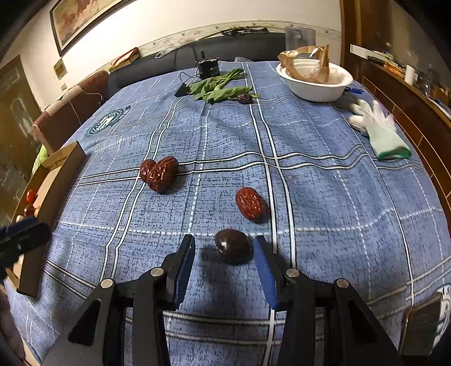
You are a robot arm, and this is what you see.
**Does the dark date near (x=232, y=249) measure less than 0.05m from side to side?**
Yes.

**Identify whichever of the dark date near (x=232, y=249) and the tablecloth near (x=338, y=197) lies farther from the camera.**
The tablecloth.

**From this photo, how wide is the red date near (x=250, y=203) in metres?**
Approximately 0.021m.

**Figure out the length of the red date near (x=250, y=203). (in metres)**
Approximately 0.036m.

